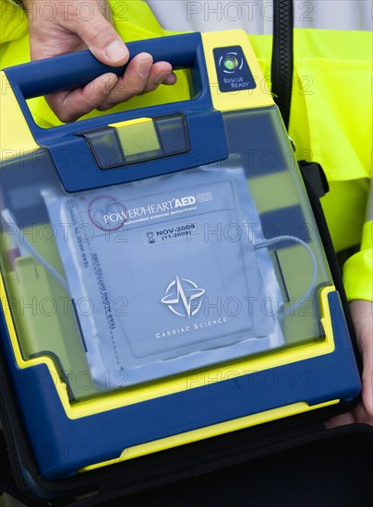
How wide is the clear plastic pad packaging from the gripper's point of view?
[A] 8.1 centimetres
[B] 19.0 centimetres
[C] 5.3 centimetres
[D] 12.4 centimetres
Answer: B
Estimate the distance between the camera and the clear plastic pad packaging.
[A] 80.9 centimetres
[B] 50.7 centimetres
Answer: A
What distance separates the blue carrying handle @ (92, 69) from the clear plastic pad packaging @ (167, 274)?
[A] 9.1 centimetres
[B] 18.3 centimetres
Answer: B
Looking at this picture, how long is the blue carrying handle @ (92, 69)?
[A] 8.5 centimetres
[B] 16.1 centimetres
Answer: B
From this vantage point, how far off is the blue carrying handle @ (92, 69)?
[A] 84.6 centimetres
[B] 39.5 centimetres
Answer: A
